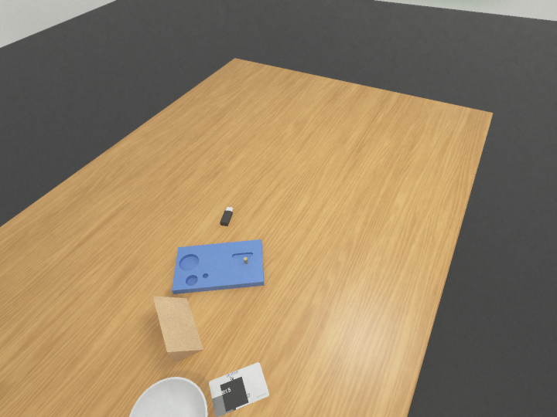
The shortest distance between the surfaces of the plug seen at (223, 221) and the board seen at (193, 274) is 6 cm.
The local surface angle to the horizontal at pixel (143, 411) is 49°.
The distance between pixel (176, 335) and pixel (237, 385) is 13 cm.
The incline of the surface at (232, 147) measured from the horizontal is 0°.
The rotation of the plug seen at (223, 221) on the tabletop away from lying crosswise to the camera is 79°.
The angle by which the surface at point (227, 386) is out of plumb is 90°.
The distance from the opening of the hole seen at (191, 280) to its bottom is 1 cm.
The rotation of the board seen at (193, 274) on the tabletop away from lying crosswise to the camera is 5°.
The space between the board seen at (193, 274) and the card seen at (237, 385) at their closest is 14 cm.
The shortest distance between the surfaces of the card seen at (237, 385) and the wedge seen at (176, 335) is 5 cm.
